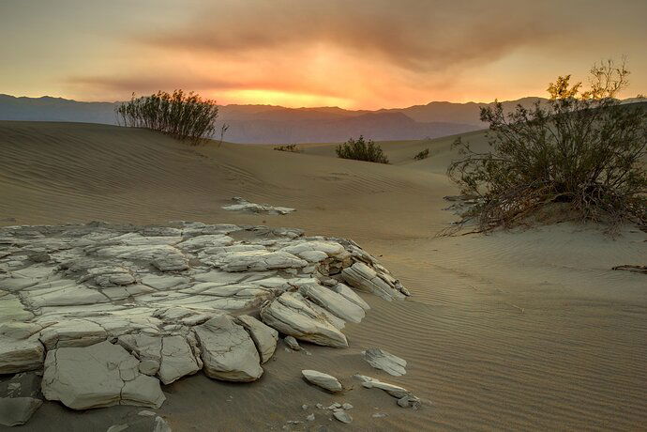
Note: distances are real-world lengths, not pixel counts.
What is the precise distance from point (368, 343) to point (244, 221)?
257 inches

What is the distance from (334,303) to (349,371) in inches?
46.6

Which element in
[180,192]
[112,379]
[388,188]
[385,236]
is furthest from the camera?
[388,188]

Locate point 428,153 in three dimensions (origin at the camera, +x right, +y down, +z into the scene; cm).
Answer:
(942, -557, 3953)

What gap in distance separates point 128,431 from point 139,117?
1826 cm

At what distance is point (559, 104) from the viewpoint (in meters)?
10.6

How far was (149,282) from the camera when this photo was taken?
172 inches

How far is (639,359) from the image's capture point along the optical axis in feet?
12.6

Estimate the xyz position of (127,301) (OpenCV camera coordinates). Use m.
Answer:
(-1.68, 0.74, 3.81)

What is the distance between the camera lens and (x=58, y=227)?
6.82 m

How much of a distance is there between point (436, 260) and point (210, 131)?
13351mm

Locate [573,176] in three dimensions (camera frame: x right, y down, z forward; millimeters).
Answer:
(5497, -877, 9742)

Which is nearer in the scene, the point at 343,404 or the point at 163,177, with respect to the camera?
the point at 343,404

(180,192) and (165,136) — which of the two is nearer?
(180,192)

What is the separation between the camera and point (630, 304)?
17.1ft

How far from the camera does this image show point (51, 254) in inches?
200

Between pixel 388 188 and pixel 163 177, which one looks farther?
pixel 388 188

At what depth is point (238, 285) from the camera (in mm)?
4320

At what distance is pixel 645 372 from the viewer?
11.9 ft

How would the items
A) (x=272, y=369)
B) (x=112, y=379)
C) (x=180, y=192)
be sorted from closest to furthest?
(x=112, y=379) → (x=272, y=369) → (x=180, y=192)

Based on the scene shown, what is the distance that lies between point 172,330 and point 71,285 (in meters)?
1.64

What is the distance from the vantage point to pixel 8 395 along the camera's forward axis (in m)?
2.44

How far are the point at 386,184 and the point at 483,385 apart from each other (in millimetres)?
13990
